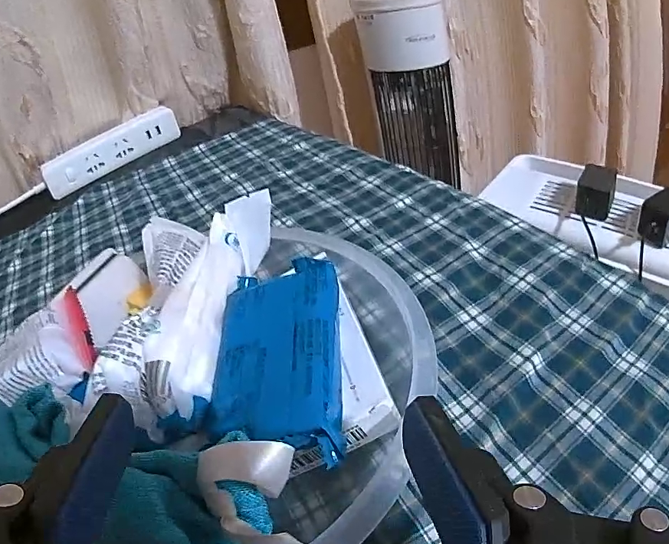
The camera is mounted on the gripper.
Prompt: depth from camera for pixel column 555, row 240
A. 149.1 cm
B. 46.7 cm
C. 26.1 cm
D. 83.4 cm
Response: C. 26.1 cm

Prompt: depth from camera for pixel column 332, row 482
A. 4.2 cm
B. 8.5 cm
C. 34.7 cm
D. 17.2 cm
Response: D. 17.2 cm

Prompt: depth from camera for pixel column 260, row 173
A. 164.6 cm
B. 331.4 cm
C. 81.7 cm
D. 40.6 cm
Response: D. 40.6 cm

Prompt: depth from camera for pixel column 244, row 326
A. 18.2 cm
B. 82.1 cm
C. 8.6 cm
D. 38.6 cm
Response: A. 18.2 cm

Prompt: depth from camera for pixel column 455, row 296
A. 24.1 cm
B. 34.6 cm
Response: A. 24.1 cm

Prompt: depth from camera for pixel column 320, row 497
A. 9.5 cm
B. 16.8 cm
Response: B. 16.8 cm

